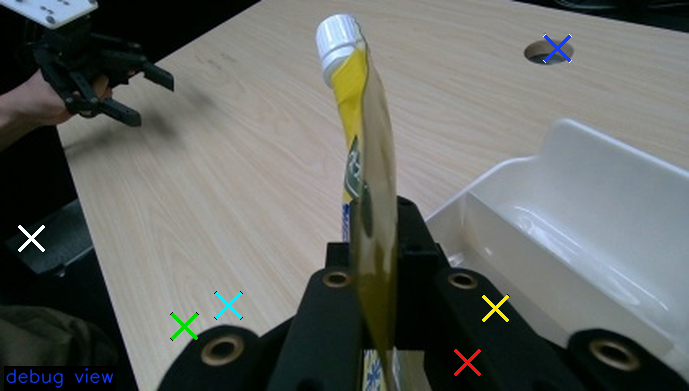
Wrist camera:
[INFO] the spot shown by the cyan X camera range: 11.8 inches.
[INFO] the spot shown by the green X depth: 11.7 inches.
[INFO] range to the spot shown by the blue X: 15.9 inches.
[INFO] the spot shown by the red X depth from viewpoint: 2.2 inches.
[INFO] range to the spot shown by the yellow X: 2.4 inches.
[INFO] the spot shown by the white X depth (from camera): 58.0 inches.
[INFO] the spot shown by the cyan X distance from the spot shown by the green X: 1.6 inches.
